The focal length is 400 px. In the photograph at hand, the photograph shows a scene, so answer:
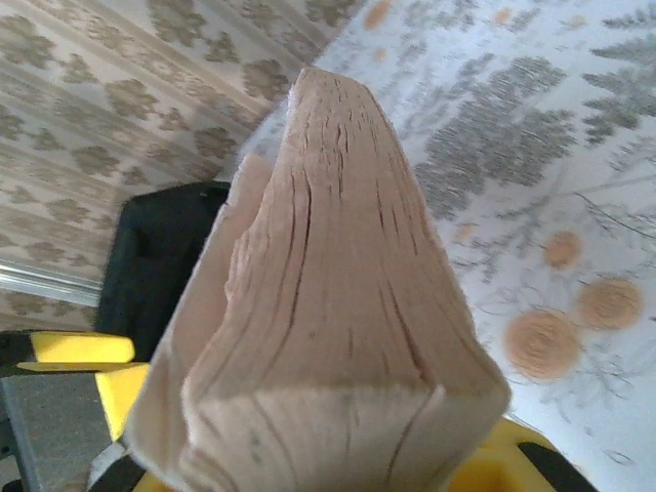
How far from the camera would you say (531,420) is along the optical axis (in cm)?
21.4

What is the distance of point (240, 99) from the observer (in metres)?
0.608

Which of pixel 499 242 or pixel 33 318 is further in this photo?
pixel 33 318

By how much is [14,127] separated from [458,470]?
746 mm

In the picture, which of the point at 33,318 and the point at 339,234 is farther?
the point at 33,318

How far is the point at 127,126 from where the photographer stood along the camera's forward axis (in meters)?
0.612

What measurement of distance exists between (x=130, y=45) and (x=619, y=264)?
587mm

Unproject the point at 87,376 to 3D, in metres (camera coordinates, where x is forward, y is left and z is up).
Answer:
(0.184, 0.113, -0.061)

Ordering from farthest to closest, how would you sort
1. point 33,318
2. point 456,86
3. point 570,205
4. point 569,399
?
1. point 33,318
2. point 456,86
3. point 570,205
4. point 569,399

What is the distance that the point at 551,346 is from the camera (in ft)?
0.716

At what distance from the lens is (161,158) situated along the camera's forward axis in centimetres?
66.9

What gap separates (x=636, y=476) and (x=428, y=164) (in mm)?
233

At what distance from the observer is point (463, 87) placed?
0.326 meters

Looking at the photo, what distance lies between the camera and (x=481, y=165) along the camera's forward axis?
0.289 metres

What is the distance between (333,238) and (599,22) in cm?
29.5

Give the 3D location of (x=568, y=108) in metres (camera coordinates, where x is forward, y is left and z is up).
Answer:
(0.254, -0.152, 0.088)

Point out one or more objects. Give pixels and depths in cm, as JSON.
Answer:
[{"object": "student bag", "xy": [154, 256], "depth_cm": 48.6}, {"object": "tan book", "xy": [328, 287], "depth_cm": 6.1}]

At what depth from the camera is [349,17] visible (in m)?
0.512
